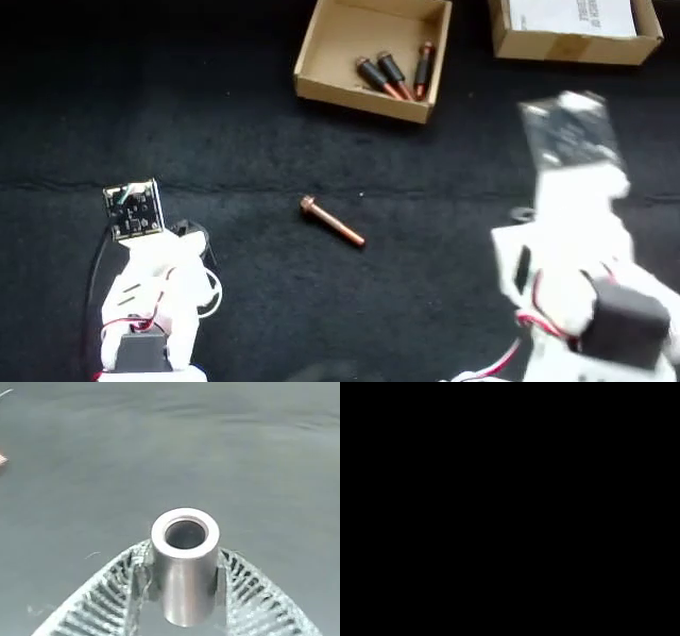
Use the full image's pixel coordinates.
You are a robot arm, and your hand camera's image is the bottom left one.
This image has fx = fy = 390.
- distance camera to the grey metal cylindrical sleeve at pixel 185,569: 11.1 cm
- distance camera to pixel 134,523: 30.1 cm
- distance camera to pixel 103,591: 10.8 cm
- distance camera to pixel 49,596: 28.8 cm
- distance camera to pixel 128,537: 29.9 cm
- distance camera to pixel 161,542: 11.1 cm
